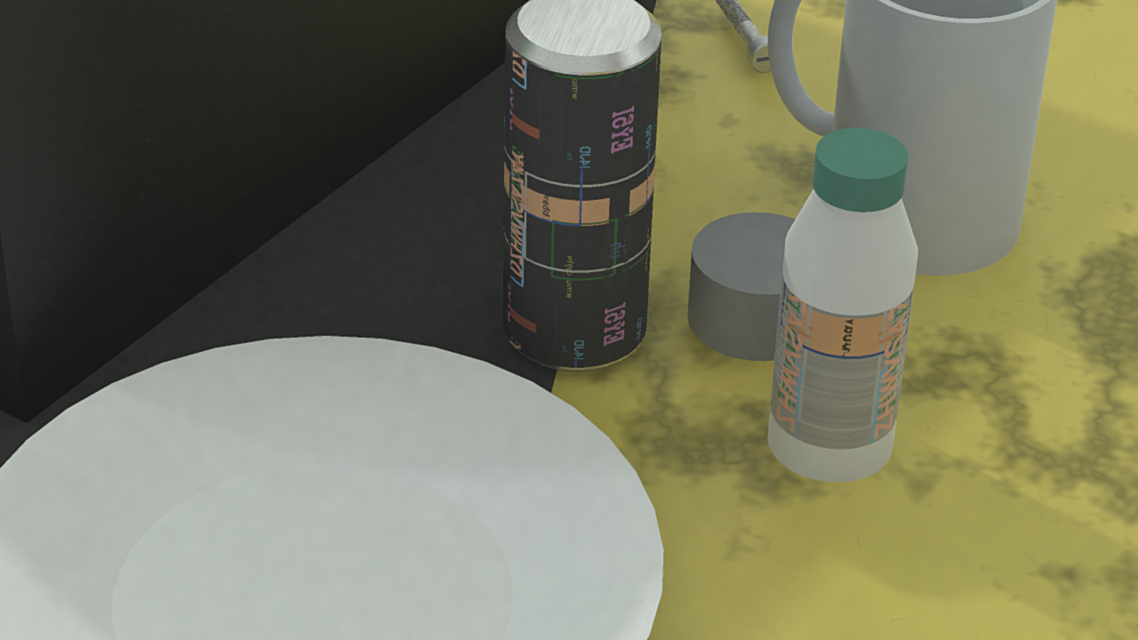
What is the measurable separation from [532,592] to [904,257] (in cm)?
16.4

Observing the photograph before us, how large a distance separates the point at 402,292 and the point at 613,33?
157 mm

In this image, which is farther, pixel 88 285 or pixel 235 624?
pixel 88 285

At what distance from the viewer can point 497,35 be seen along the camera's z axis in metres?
1.08

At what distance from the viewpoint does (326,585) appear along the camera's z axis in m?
0.83

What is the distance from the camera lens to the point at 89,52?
85.3 centimetres

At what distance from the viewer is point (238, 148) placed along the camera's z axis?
3.110 ft

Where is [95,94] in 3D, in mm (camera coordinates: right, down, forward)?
(-160, -76, 864)

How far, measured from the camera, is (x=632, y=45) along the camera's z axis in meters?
0.85

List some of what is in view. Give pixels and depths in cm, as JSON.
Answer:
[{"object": "cylinder", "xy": [738, 284], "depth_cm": 92.3}, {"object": "bottle", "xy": [845, 312], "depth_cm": 84.0}]

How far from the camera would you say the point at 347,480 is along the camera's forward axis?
871mm

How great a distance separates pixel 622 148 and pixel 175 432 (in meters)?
0.18

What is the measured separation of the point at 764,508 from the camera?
0.87m

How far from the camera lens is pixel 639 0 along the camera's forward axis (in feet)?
3.74

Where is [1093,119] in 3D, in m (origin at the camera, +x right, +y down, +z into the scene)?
(0.220, -0.084, 1.073)

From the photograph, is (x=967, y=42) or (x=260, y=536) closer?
(x=260, y=536)

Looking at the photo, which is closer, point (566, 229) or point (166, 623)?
point (166, 623)

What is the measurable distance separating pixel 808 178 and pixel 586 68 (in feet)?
0.69
